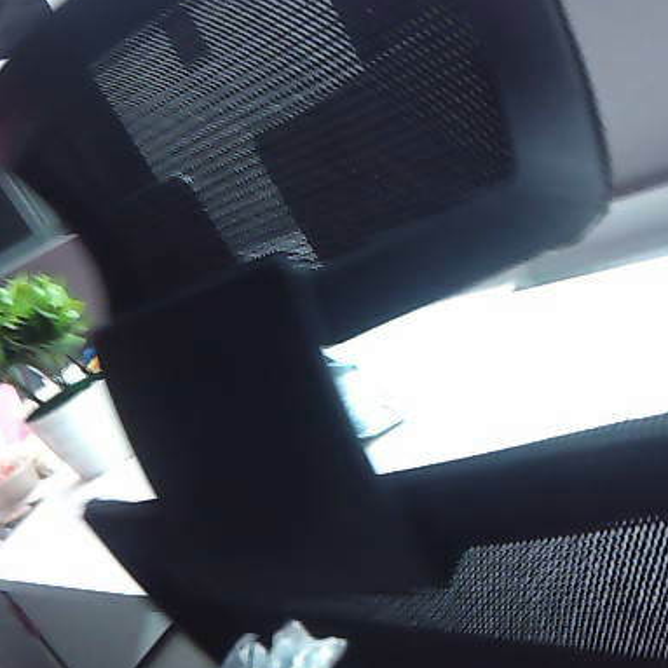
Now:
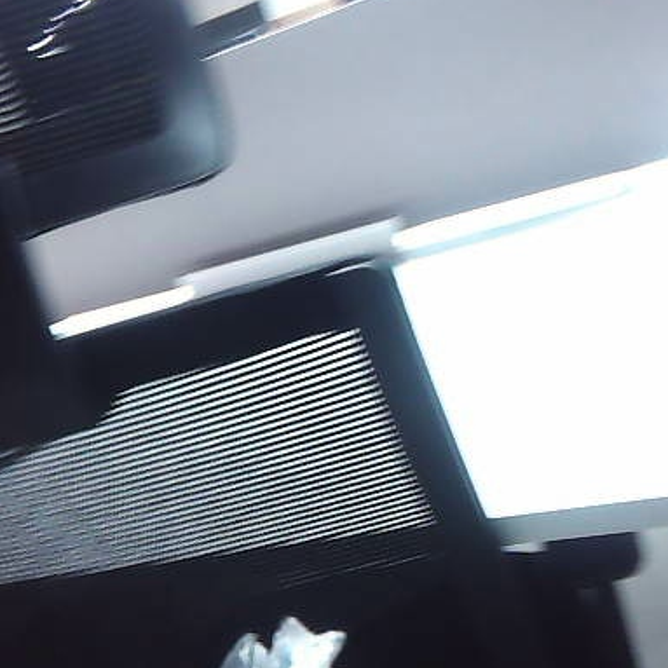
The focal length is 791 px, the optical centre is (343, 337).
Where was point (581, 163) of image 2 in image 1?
out of view
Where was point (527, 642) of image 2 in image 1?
out of view
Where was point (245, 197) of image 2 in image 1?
hidden
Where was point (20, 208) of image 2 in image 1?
[325, 311]
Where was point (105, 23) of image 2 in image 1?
[430, 20]
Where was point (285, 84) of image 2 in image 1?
out of view
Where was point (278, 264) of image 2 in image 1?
[642, 212]
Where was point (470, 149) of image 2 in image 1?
out of view
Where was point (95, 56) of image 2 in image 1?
[417, 73]
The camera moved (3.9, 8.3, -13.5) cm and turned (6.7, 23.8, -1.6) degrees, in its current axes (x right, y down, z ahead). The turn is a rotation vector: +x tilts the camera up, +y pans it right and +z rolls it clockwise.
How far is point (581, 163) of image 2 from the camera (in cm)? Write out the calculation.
In image 1: out of view, so can't triangulate
Estimated depth ≈ 109.3 cm
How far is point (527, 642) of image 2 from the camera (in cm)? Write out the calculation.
In image 1: out of view, so can't triangulate
Estimated depth ≈ 51.3 cm
